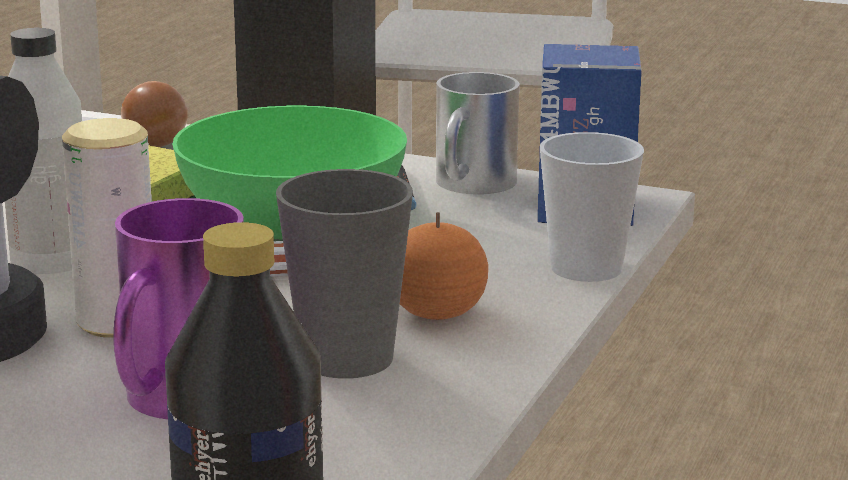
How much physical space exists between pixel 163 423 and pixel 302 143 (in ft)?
1.356

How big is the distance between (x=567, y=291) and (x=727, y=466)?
1.444 meters

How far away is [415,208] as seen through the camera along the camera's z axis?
4.269 feet

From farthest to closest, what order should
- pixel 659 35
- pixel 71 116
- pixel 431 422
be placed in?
pixel 659 35 > pixel 71 116 > pixel 431 422

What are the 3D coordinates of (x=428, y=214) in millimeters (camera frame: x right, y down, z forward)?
(3, -20, 1289)

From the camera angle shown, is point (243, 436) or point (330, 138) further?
point (330, 138)

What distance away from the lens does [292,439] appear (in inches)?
28.34

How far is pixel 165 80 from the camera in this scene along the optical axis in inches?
176.07

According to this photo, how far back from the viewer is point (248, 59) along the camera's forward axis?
261.1cm

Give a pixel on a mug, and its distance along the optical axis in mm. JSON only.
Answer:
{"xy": [477, 132], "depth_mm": 1313}

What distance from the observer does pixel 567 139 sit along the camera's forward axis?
118.4cm

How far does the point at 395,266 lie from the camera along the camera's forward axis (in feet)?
3.290

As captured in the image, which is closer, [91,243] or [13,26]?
[91,243]

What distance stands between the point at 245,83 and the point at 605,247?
5.086 ft

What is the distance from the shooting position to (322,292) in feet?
3.262

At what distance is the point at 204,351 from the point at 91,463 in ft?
0.795

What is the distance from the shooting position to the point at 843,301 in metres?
3.100

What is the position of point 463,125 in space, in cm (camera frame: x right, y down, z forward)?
(3.1, -9.0, 131.3)

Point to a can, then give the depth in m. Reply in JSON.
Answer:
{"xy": [94, 208], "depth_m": 1.038}
